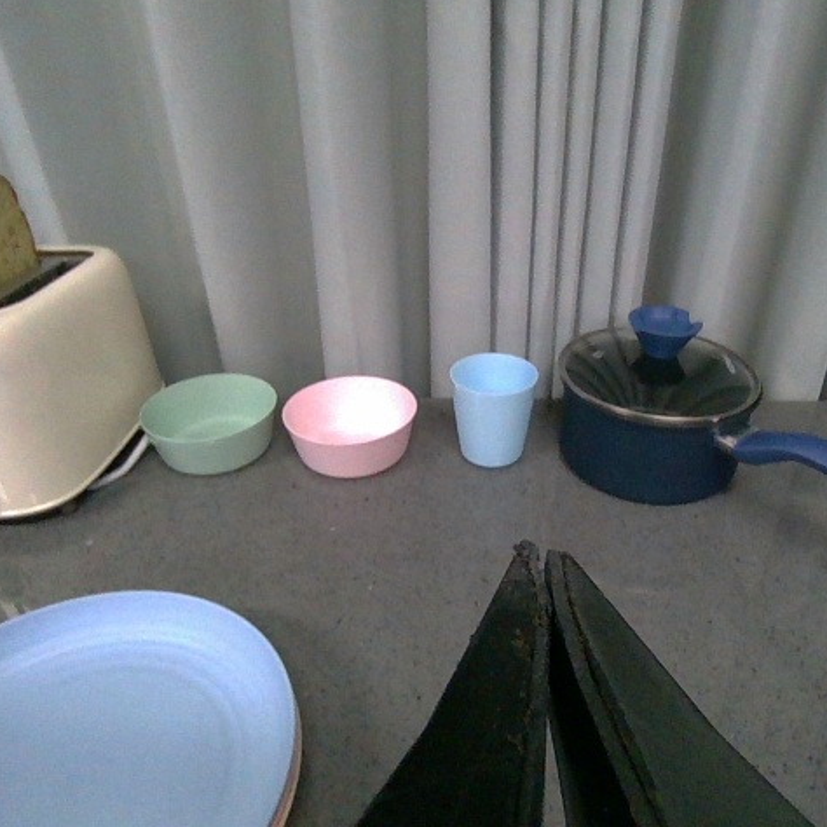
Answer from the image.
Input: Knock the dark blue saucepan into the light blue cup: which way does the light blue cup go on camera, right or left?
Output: left
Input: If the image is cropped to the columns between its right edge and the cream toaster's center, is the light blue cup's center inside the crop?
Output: yes
